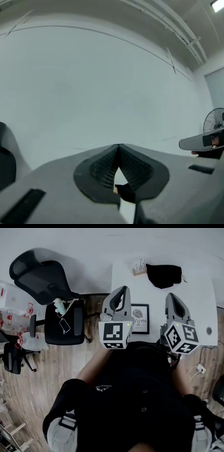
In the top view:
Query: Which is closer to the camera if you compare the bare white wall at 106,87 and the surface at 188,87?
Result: the bare white wall at 106,87
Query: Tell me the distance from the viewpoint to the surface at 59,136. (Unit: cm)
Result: 43.2cm
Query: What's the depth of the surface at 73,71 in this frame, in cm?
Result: 50.3cm
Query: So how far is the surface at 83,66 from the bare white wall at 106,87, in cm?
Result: 24.4cm
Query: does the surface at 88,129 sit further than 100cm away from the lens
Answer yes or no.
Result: no
